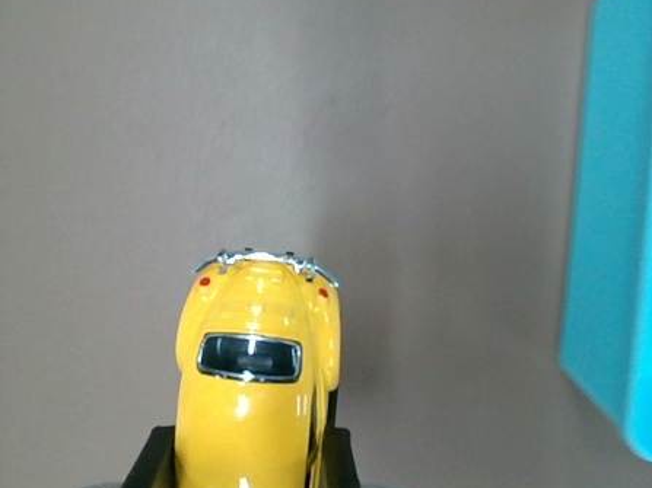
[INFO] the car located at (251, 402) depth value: 14.3 centimeters
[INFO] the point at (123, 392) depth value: 33.2 centimeters
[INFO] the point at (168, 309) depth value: 32.9 centimeters
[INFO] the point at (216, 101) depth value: 32.5 centimeters
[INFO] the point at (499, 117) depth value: 32.2 centimeters
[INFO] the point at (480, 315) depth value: 32.7 centimeters
